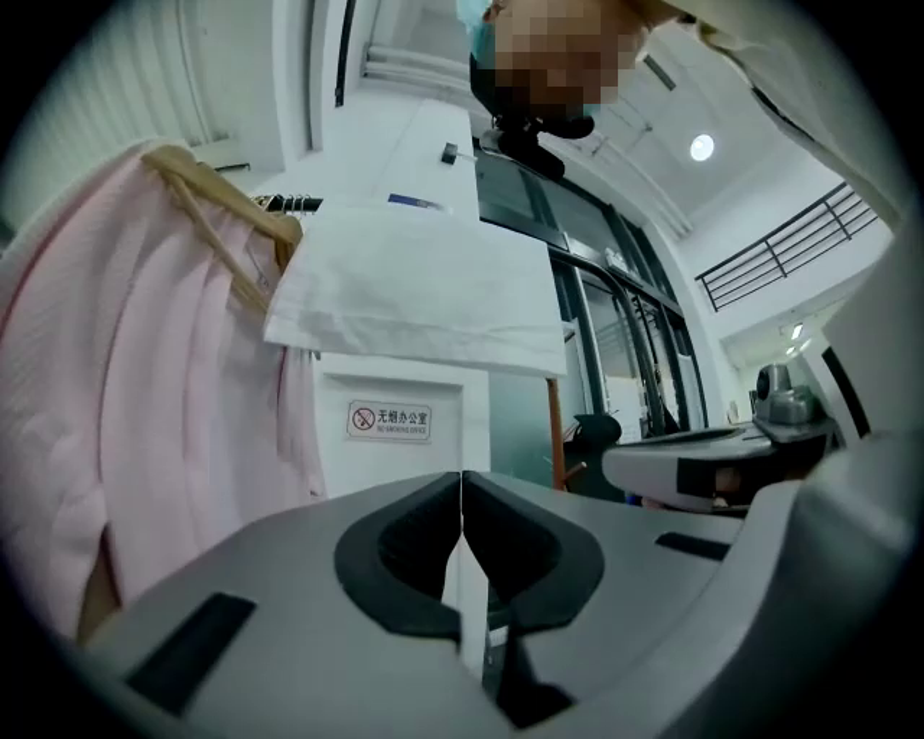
* **the white cloth near (x=419, y=289) vs the no-smoking sign near (x=390, y=419) nearer camera:** The white cloth.
* **longest extent of the no-smoking sign near (x=390, y=419):** 9.7 inches.
